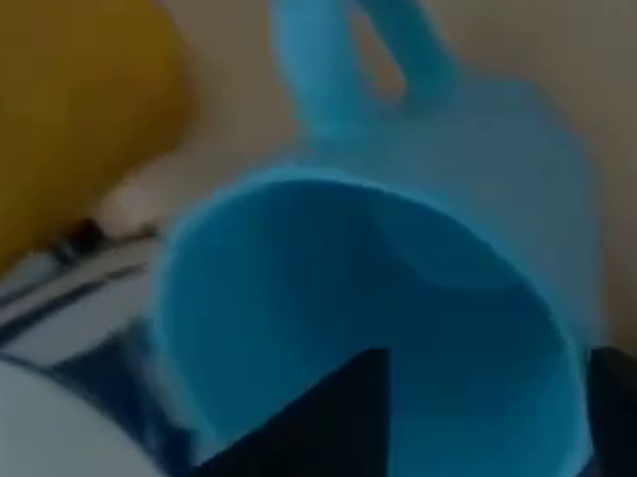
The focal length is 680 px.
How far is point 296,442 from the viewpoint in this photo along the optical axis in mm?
72

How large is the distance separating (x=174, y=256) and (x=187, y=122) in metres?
0.111

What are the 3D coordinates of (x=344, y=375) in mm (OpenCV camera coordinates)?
(4, 19, 92)

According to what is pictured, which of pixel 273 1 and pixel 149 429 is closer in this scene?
pixel 149 429

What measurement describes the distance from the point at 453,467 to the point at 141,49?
147 mm

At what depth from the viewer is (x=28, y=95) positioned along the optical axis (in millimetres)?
173

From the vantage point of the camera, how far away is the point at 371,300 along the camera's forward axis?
0.177 metres

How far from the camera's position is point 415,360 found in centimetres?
17.0

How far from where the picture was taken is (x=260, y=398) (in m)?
0.149

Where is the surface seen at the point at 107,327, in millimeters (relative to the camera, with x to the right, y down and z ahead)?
(-45, 20, 159)

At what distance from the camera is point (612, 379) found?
8.8 centimetres

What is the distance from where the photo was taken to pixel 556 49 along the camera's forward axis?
0.562 ft

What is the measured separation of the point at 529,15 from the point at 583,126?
0.108 feet

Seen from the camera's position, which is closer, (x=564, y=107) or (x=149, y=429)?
(x=149, y=429)

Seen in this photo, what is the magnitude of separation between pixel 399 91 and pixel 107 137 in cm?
8.1

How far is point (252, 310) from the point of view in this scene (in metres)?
0.150

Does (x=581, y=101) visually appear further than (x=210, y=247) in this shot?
Yes
